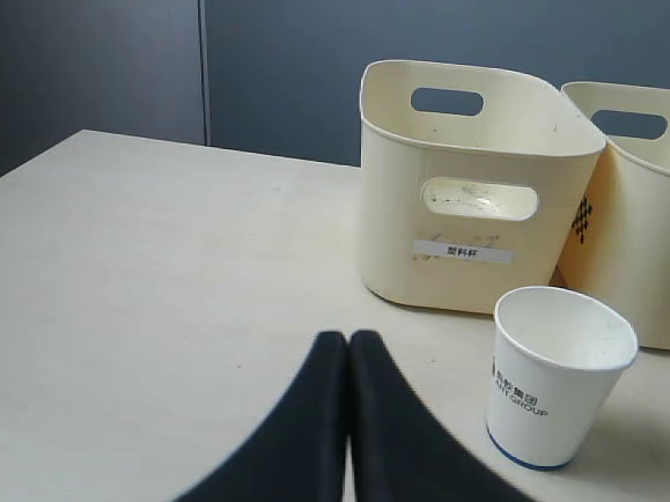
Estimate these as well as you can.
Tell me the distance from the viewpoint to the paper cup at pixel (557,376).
Approx. 31.2 centimeters
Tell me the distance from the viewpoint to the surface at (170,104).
Approx. 106.2 centimeters
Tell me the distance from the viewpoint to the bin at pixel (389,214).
Approx. 44.7 centimeters
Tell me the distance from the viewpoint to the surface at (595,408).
Approx. 32.8 centimeters
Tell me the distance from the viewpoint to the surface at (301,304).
Approx. 47.8 centimeters
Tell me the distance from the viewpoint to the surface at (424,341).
Approx. 45.2 centimeters
